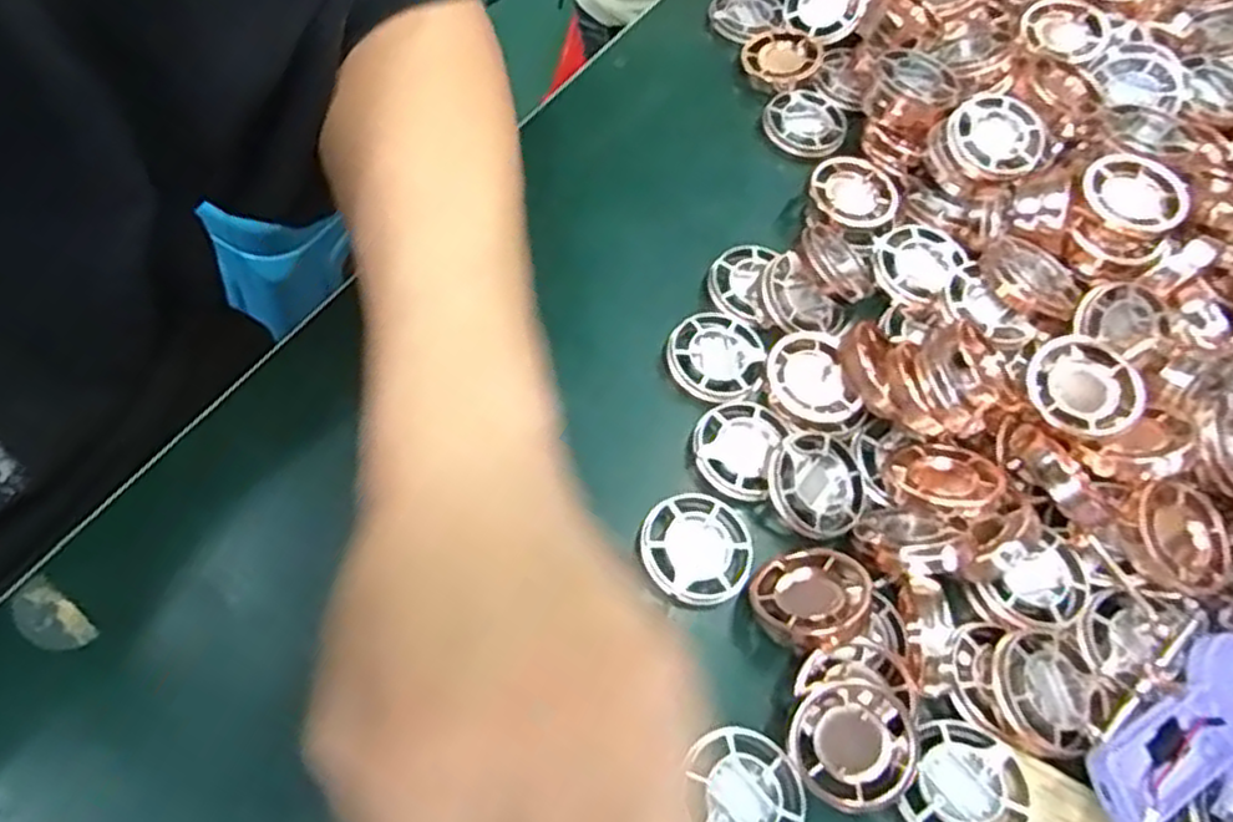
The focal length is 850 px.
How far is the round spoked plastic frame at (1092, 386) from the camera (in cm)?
31.7
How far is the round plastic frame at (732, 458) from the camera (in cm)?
32.5
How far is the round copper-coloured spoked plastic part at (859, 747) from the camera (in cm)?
26.7
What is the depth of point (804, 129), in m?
0.411
